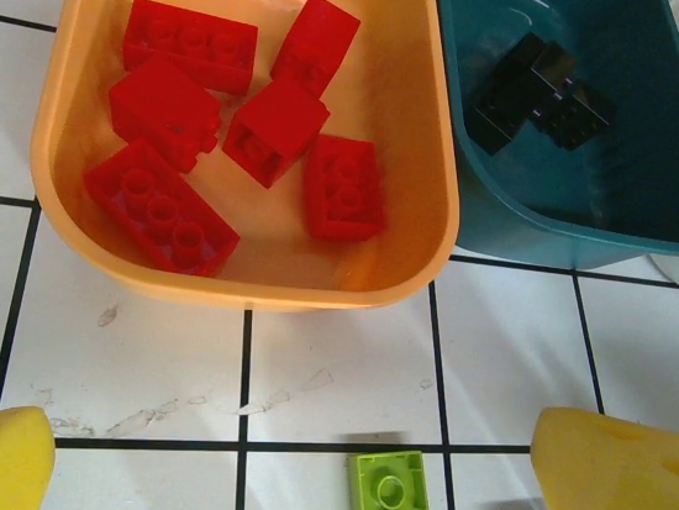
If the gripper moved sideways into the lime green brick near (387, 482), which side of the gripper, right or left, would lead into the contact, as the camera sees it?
right
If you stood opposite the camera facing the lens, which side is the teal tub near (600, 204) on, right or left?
left
